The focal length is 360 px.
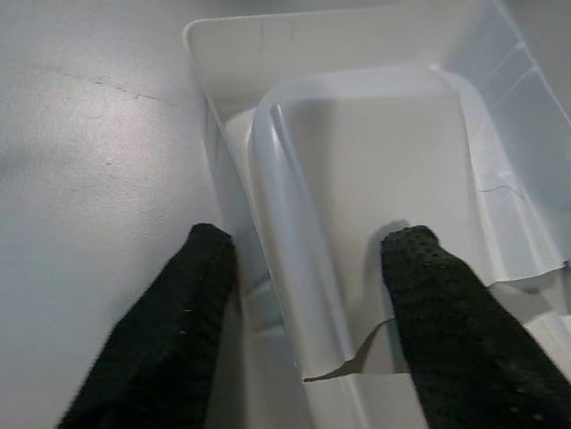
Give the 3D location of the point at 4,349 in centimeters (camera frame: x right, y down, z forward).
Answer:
(-6.3, 3.1, 8.1)

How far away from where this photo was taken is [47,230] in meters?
0.093

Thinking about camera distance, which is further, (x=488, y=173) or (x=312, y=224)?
(x=488, y=173)

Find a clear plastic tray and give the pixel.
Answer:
(375,170)

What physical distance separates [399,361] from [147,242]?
71 mm

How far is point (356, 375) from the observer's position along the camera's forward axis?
0.276ft

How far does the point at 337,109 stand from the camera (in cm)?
10.9

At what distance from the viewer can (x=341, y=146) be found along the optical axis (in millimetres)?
106

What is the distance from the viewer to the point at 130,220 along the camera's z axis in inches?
3.83

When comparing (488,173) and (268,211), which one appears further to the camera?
(488,173)

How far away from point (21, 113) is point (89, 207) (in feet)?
0.120

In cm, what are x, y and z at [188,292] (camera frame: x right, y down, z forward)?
(-1.9, 1.6, 6.9)

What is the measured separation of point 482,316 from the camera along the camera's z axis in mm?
62

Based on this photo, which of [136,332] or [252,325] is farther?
[252,325]

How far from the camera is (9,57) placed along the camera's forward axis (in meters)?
0.109

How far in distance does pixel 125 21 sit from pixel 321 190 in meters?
0.091

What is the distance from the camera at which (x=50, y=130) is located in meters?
0.103
